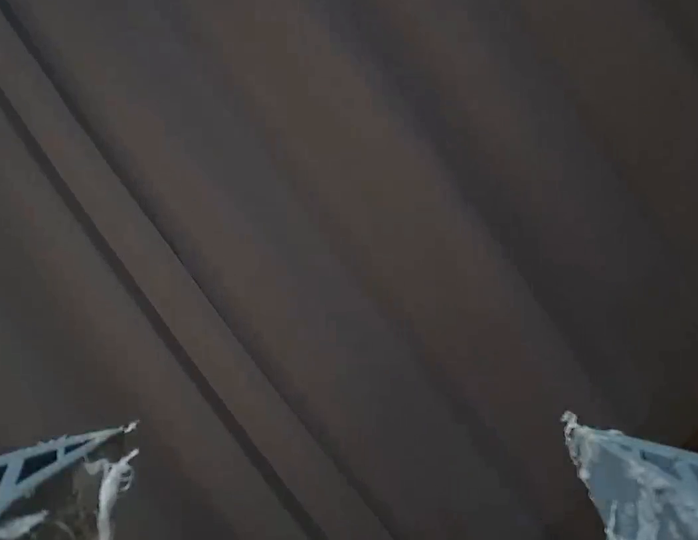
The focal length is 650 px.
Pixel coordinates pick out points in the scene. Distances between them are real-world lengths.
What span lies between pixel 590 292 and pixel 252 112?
0.595 metres

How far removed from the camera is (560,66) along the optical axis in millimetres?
1005

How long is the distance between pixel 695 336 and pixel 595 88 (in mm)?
448

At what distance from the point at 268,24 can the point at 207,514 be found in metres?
0.700

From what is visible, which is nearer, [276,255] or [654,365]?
[276,255]

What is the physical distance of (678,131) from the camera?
1039 mm

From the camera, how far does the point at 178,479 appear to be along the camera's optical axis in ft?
2.850

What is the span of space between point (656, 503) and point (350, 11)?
0.954m

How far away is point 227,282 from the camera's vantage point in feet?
2.965

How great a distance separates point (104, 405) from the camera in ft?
2.812

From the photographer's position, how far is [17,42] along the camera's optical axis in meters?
0.859

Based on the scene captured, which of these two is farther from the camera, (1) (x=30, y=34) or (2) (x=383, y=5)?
(2) (x=383, y=5)

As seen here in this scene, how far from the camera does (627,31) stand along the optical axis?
3.334 feet

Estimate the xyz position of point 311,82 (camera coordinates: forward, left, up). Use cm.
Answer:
(93.3, 5.5, 27.3)

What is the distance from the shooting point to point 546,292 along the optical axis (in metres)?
0.998

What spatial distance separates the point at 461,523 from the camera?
947 millimetres

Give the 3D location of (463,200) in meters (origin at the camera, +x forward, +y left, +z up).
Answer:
(0.972, -0.173, 0.106)

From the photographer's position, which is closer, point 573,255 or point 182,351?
point 182,351

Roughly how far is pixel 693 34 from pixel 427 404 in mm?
764

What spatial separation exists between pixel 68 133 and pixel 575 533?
96.1cm

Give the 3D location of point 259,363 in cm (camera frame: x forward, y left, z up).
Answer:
(90.1, 12.6, -13.2)
